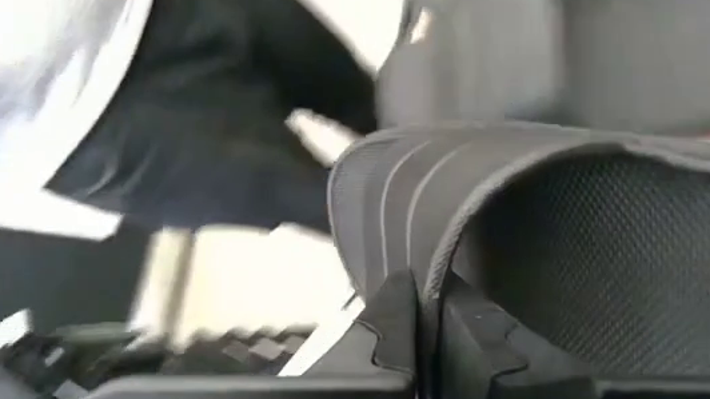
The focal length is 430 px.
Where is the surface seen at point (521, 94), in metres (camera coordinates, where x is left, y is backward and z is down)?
(-0.091, -0.232, -0.057)

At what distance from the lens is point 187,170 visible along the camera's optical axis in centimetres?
54.5

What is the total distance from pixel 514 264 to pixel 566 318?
2.5 cm

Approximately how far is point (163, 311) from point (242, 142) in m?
1.542

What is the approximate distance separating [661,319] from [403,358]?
119 millimetres

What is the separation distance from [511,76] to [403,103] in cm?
8.8

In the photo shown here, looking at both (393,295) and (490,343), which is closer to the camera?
(490,343)

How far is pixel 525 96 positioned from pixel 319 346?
8.59 inches

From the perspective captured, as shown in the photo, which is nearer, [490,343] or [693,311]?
[490,343]

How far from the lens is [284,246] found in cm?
151.5

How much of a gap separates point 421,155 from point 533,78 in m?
0.135

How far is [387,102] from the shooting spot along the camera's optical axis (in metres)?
0.325

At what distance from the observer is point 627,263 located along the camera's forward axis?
13.4 cm

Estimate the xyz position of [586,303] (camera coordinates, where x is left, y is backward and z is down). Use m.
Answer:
(-0.079, -0.141, 0.035)

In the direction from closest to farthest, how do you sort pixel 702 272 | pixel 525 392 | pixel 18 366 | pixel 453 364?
pixel 525 392, pixel 453 364, pixel 702 272, pixel 18 366

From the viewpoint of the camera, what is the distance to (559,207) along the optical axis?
13.8cm

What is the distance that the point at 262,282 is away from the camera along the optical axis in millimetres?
1557

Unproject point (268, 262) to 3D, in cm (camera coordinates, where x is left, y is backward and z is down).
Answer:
(30.6, -155.6, 22.5)

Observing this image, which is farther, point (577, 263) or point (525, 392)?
point (577, 263)

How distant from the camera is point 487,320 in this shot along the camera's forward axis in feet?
0.236

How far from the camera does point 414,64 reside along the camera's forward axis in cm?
30.6

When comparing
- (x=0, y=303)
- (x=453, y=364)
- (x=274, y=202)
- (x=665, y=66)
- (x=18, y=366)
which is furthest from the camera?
(x=0, y=303)

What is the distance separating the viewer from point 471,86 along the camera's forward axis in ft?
0.851
